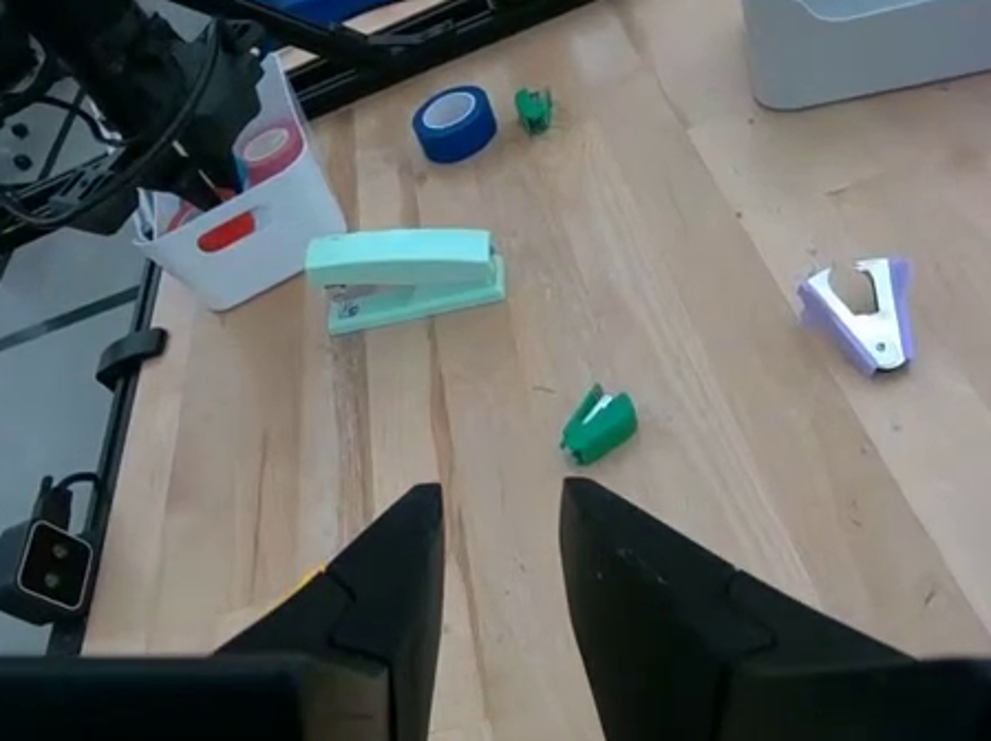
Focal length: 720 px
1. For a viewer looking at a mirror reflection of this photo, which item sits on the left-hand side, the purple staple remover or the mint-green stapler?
the purple staple remover
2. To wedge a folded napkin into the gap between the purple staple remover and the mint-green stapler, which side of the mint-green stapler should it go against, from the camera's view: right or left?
right
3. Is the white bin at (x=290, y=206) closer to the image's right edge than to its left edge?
no
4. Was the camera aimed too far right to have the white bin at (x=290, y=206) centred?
yes
